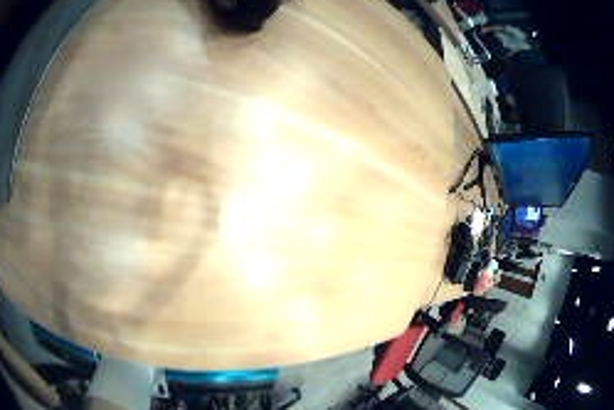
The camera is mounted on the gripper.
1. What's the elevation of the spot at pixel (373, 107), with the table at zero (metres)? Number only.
0.000
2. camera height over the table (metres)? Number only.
0.183
